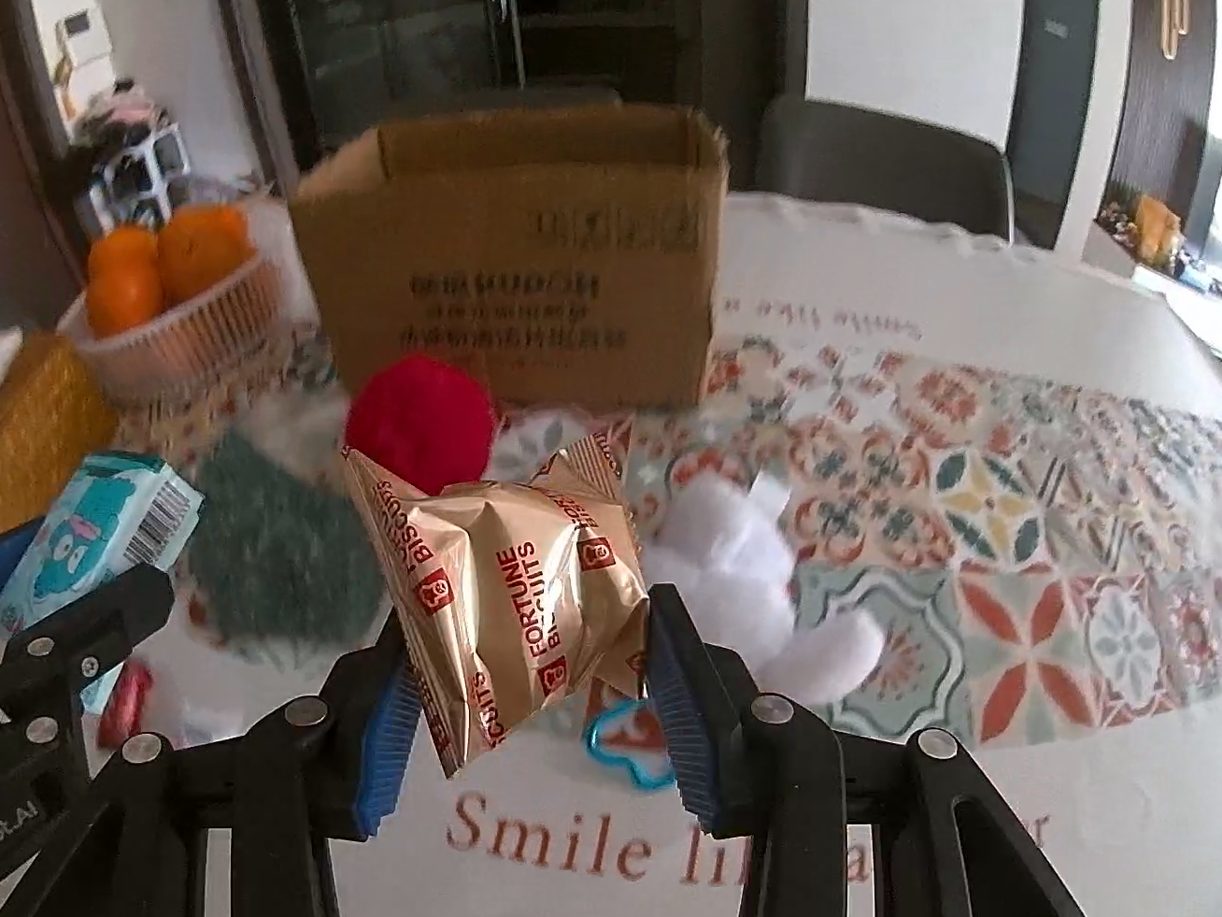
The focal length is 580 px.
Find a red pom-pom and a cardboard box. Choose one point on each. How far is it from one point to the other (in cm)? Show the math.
Red pom-pom: pixel (425, 422), depth ≈ 26.9 cm
Cardboard box: pixel (534, 249), depth ≈ 27.3 cm
Gap in the image plane ≈ 10.1 cm
Depth gap = 27.3 − 26.9 = 0.4 cm
Straight-line distance = √(gap in the image plane² + depth gap²) = √(10.1² + 0.4²) = 10.1 cm
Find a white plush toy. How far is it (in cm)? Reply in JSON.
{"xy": [721, 549], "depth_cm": 20.6}
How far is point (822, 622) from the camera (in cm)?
23.8
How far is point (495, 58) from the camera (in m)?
1.26
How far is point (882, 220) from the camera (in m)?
0.53
